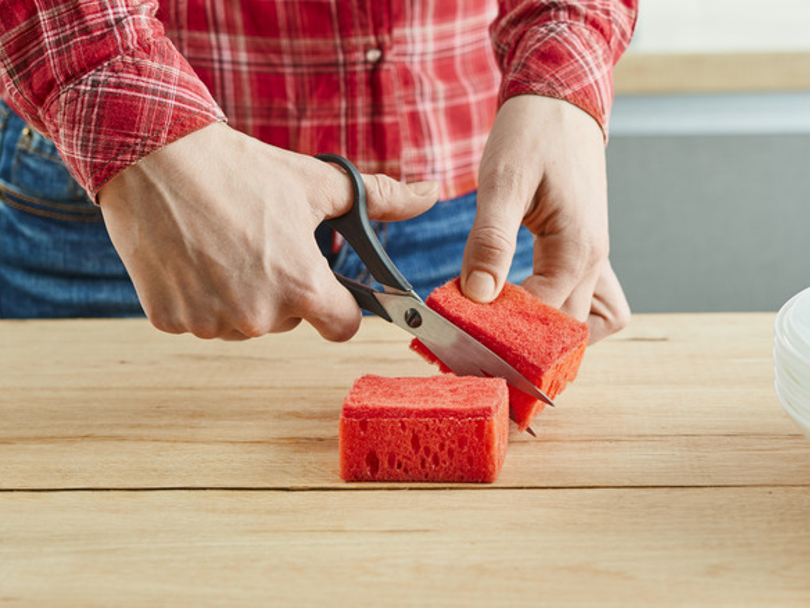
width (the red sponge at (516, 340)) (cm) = 6.9
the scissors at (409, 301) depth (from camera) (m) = 0.690
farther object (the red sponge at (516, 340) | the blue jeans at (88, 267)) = blue jeans
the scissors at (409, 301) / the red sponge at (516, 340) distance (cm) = 4.8
